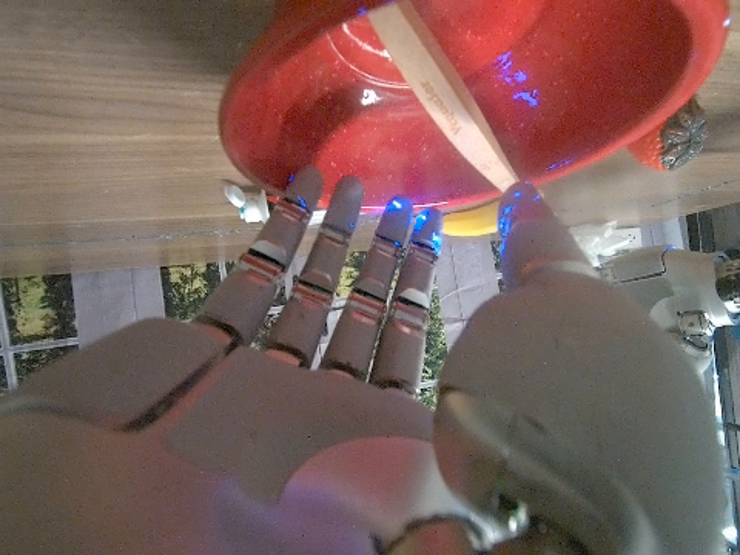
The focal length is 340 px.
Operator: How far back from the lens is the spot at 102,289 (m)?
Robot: ~0.688 m
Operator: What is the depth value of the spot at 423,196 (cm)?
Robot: ~19.6 cm
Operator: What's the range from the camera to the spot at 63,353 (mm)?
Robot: ~676 mm
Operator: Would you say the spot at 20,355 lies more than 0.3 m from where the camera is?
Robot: yes
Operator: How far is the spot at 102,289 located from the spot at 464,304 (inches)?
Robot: ~28.5 in
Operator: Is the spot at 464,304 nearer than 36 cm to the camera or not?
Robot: no
